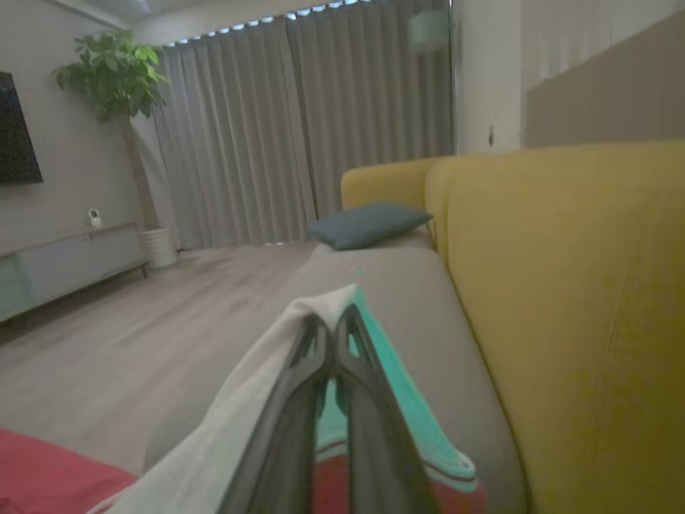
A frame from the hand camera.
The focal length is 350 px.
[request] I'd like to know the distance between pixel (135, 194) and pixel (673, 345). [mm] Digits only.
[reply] 3844
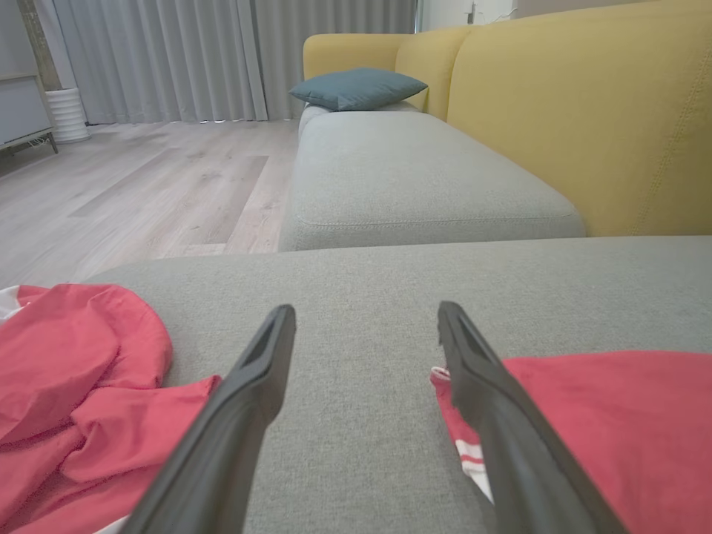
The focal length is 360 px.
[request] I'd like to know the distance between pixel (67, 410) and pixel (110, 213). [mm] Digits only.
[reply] 1627
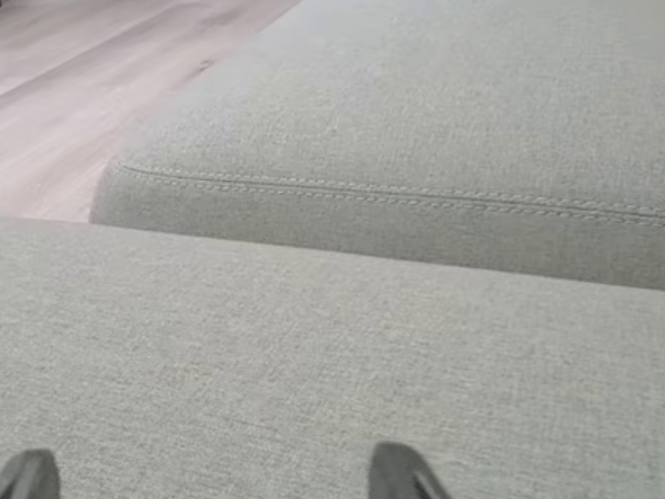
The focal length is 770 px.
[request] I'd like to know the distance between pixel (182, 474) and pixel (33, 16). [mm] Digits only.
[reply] 2911
